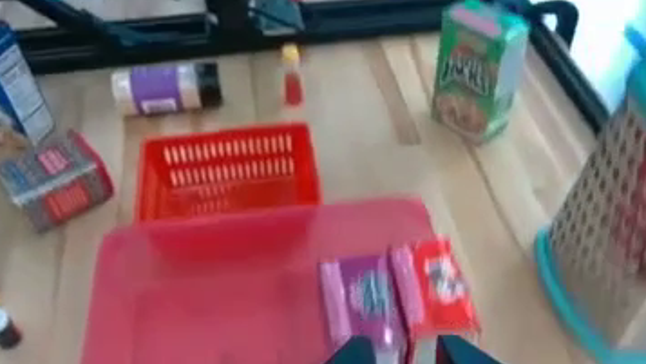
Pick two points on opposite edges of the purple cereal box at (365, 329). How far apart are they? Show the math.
Real span ≈ 3.9 cm
Endpoints: (331, 338), (399, 322)
Span in the image = √((399 − 331)² + (338 − 322)²) = 70 px
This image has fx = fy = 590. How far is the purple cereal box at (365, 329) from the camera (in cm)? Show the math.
Depth = focal length × real span / span in the image = 590 × 3.9 / 70 = 32.9 cm
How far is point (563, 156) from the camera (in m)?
0.605
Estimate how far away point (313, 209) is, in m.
0.469
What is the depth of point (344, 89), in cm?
67.5
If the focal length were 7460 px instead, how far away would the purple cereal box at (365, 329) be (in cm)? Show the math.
Depth = focal length × real span / span in the image = 7460 × 3.9 / 70 = 415.6 cm
